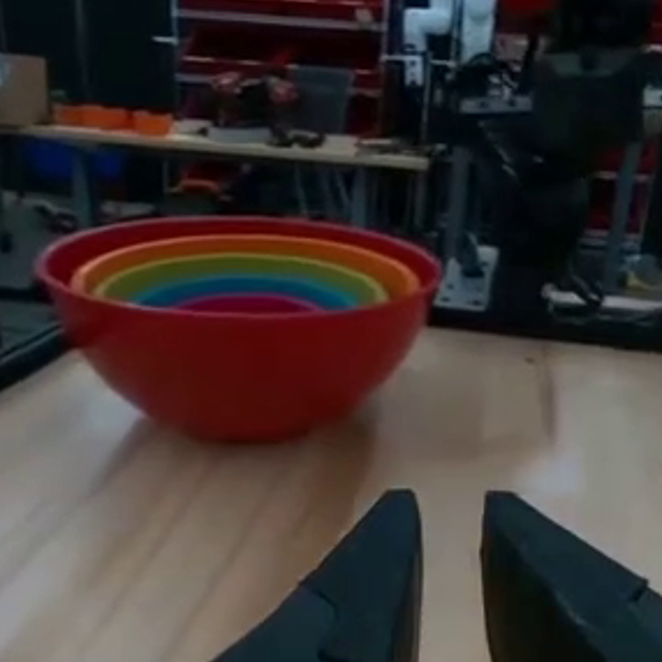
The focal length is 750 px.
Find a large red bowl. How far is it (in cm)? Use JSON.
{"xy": [244, 378], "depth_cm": 41.2}
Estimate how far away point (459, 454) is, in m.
0.498
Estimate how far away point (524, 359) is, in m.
0.668
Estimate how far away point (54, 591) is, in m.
0.348
